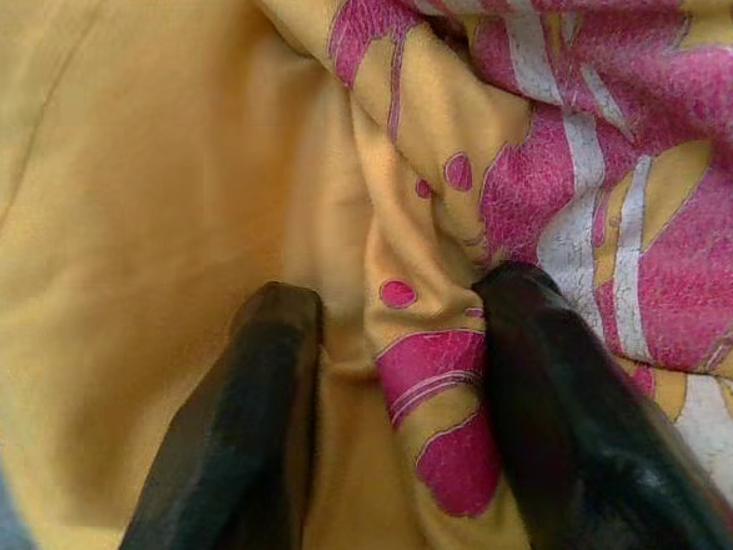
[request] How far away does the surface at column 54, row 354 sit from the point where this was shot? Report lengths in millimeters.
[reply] 78 millimeters
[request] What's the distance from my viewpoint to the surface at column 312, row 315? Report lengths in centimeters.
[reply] 8.5 centimeters
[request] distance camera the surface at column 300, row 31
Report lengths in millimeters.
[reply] 77 millimeters
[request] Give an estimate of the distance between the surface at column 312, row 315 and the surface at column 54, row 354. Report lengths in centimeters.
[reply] 4.0 centimeters
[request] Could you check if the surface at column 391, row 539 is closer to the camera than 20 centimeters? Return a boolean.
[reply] True
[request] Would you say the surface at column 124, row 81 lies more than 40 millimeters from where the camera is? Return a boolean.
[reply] True
